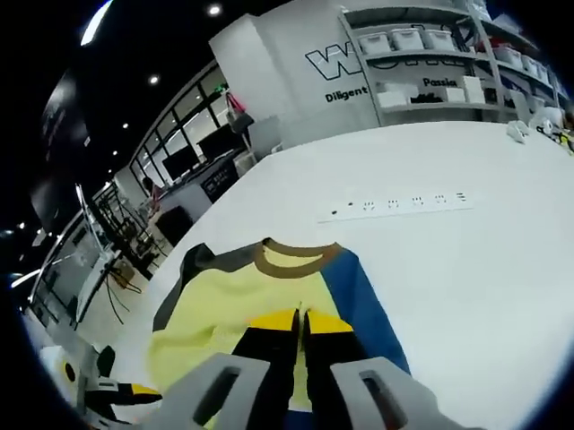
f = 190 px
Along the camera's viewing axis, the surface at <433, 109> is 145.8 cm out.
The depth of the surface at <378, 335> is 13.9 cm.
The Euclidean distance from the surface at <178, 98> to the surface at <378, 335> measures 458.8 cm.
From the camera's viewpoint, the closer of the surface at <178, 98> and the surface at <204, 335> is the surface at <204, 335>.
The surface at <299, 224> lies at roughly 33.9 cm from the camera.
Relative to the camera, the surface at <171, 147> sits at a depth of 359.9 cm.
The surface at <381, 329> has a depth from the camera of 14.2 cm.
